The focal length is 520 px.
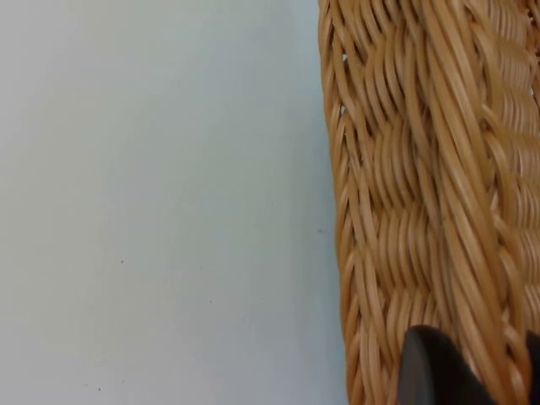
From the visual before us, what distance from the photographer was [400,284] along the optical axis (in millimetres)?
147

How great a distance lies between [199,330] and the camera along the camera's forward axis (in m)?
0.286

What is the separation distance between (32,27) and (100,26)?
3.8 cm

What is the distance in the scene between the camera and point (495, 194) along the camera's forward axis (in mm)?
121

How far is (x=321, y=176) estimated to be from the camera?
14.77 inches

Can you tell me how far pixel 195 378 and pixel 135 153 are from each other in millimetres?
127

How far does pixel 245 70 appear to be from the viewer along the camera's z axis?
35.7 centimetres

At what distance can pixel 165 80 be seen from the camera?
0.314 meters

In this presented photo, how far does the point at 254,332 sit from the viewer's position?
1.010ft

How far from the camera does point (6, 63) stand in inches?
10.16

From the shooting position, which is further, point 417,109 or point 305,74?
point 305,74

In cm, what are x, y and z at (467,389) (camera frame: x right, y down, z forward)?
(3.1, 2.9, 8.4)

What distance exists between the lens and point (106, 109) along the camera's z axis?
0.285 m

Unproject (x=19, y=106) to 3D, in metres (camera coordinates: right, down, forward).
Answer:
(-0.125, -0.052, 0.257)

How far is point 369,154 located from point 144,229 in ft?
0.512

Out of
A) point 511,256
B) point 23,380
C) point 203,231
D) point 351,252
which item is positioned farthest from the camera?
point 203,231

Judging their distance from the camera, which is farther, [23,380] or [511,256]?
[23,380]

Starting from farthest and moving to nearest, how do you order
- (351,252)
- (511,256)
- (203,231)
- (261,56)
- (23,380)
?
(261,56) → (203,231) → (23,380) → (351,252) → (511,256)

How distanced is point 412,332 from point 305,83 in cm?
30.3

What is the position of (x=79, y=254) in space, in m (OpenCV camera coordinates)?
(-0.095, 0.021, 0.257)

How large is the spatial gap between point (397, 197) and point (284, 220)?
0.639 feet

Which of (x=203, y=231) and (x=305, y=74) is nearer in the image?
(x=203, y=231)

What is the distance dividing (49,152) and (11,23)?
69 millimetres
